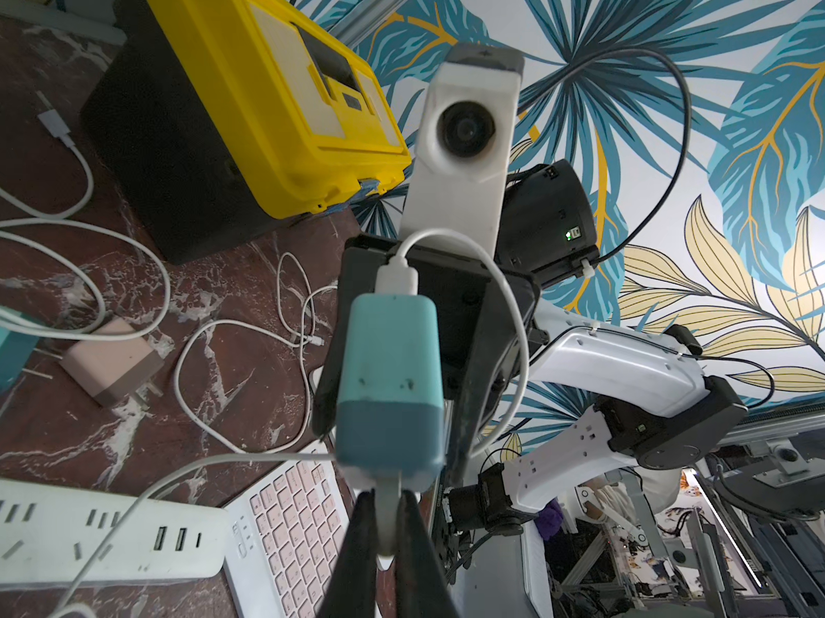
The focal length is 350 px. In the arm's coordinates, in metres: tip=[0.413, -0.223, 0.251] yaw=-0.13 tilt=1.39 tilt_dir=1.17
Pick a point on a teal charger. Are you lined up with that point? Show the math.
Teal charger: pixel (391, 391)
Going straight down, the gripper lands at: (50, 580)
Gap right in the image: about -0.023 m (measured parallel to the ground, though from here the point appears right of the landing spot)
Gap up in the image: about 0.015 m
Image right, in the arm's axes = (cos(yaw), sin(yaw)) = (cos(-0.13), sin(-0.13)) = (0.992, -0.130)
Image up, in the arm's axes = (-sin(yaw), cos(yaw)) = (0.130, 0.992)
Move = gap right * image right + gap up * image up = -0.023 * (0.992, -0.130) + 0.015 * (0.130, 0.992) = (-0.021, 0.018) m
New position = tip + move = (0.413, -0.223) + (-0.021, 0.018) = (0.392, -0.205) m
Distance to move = sqrt((-0.021)^2 + 0.018^2) = 0.028 m
Lined up (within 0.02 m)? 0.028 >= 0.02, so no
